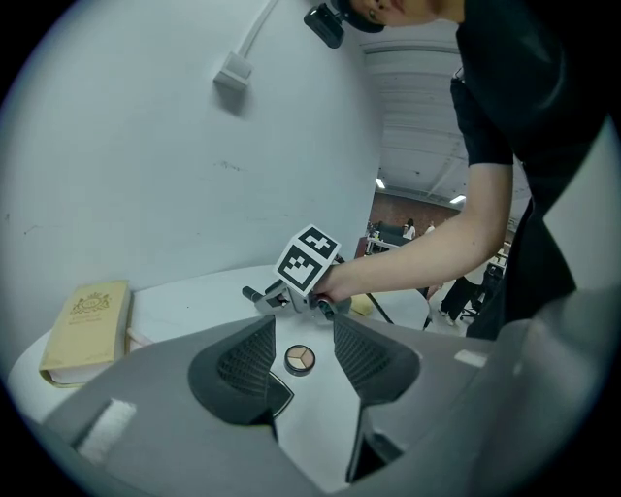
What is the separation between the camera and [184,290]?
294 mm

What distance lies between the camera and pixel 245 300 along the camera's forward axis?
327 millimetres

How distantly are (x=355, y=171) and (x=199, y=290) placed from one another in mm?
1294

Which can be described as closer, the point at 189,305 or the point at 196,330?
the point at 196,330

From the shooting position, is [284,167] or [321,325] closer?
[321,325]

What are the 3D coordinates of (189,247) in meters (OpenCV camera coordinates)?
(-0.312, 0.004, 0.328)

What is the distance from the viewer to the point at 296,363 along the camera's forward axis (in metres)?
0.19

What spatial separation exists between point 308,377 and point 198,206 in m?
0.44

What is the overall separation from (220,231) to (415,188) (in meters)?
6.40

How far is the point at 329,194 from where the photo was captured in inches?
34.07

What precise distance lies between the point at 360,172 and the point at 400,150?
257.5 centimetres

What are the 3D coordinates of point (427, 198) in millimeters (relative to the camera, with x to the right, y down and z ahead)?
(4269, -1674, 4194)

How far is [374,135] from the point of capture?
1343mm

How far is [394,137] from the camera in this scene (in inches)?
88.31

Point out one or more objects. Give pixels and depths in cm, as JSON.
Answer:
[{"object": "eyeshadow compact", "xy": [299, 360], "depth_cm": 19.3}]

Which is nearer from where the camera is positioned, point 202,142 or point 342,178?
point 202,142

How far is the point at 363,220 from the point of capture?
1.76 metres

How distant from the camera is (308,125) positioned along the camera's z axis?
0.54 m
